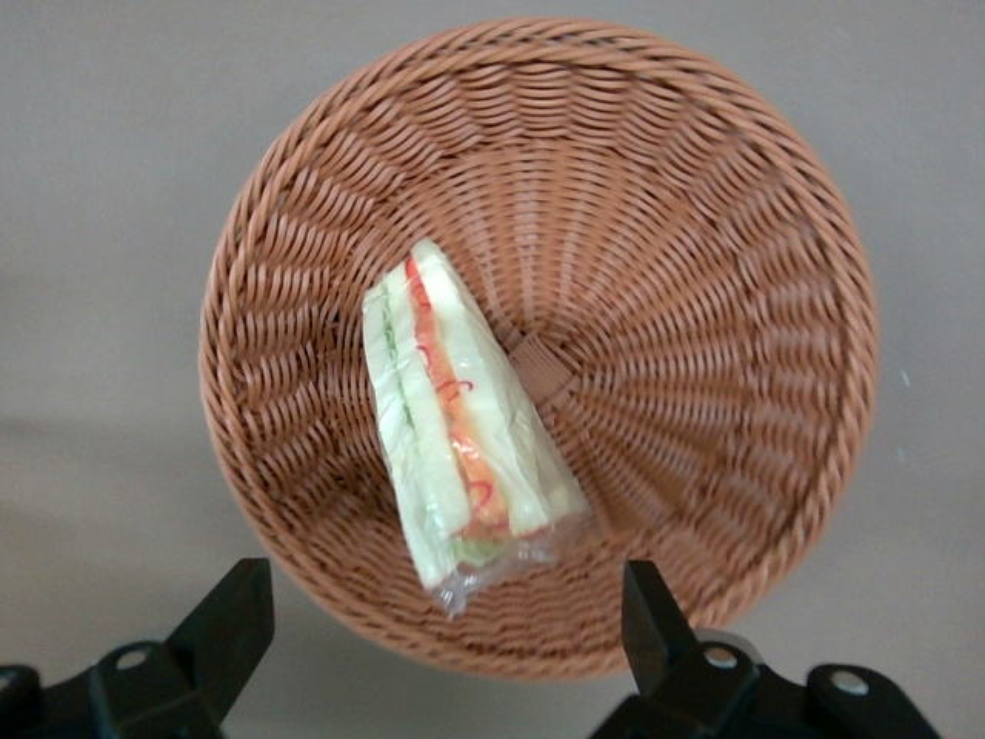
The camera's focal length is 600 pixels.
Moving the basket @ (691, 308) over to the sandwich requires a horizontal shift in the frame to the left.
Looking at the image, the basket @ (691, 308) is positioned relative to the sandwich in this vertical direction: up.
